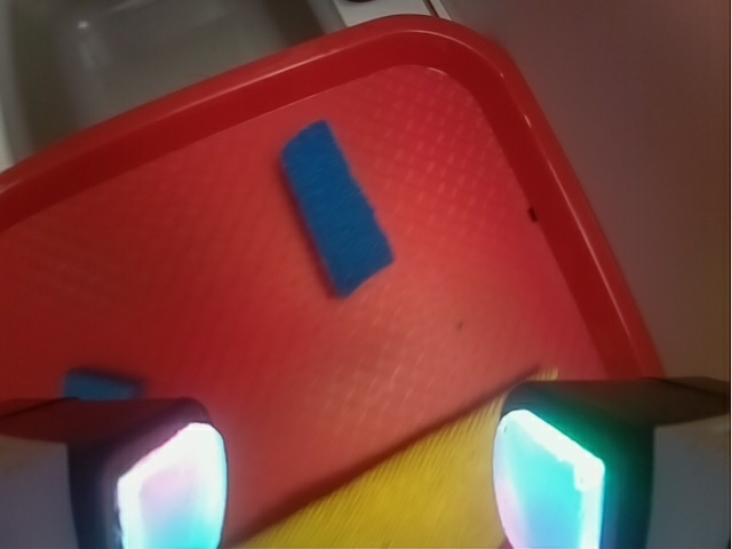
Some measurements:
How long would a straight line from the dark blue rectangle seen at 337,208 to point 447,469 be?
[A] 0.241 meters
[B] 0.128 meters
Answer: B
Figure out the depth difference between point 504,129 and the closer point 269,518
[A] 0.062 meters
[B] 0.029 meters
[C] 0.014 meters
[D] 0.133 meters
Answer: B
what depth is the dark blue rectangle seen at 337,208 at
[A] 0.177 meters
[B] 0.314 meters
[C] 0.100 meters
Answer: A
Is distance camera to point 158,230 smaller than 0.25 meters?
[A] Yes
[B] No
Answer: A
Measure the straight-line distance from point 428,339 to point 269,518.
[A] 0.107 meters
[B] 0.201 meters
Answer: A
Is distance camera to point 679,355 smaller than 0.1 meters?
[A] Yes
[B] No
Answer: B
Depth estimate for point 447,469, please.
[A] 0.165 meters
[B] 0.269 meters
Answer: A
